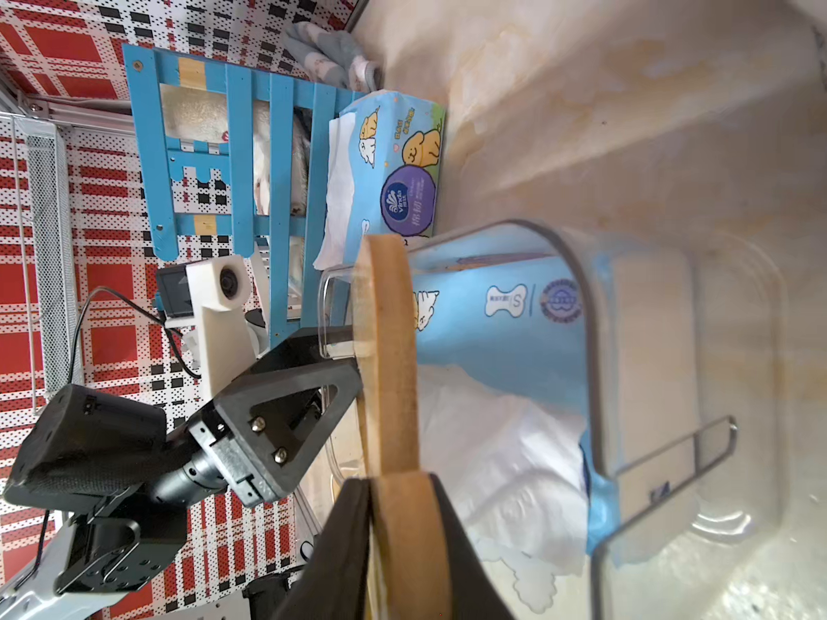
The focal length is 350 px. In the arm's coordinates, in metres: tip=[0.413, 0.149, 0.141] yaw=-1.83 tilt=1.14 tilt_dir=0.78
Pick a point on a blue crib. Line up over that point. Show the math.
Blue crib: at (154, 67)
Spot straight below the gripper: (645, 429)
Gap right in the picture ≈ -0.244 m
Gap up in the picture ≈ 0.227 m
Picture right, in the arm's axes = (cos(yaw), sin(yaw)) = (cos(-1.83), sin(-1.83)) = (-0.256, -0.967)
Picture up, in the arm's axes = (-sin(yaw), cos(yaw)) = (0.967, -0.256)
Move = gap right × picture right + gap up × picture up = -0.244 × (-0.256, -0.967) + 0.227 × (0.967, -0.256) = (0.282, 0.178) m
Target = tip + move = (0.413, 0.149) + (0.282, 0.178) = (0.695, 0.327) m
Distance to move = √(0.282² + 0.178²) = 0.333 m
Lined up before the move (within 0.02 m)? 0.333 ≥ 0.02, so no
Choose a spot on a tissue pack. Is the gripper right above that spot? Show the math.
Tissue pack: at (396, 140)
Spot straight below the gripper: (645, 429)
Gap right in the picture ≈ -0.135 m
Gap up in the picture ≈ 0.164 m
Picture right, in the arm's axes = (cos(yaw), sin(yaw)) = (cos(-1.83), sin(-1.83)) = (-0.256, -0.967)
Picture up, in the arm's axes = (-sin(yaw), cos(yaw)) = (0.967, -0.256)
Move = gap right × picture right + gap up × picture up = -0.135 × (-0.256, -0.967) + 0.164 × (0.967, -0.256) = (0.193, 0.089) m
Target = tip + move = (0.413, 0.149) + (0.193, 0.089) = (0.606, 0.238) m
Distance to move = √(0.193² + 0.089²) = 0.213 m
Lined up (within 0.02 m)? 0.213 ≥ 0.02, so no
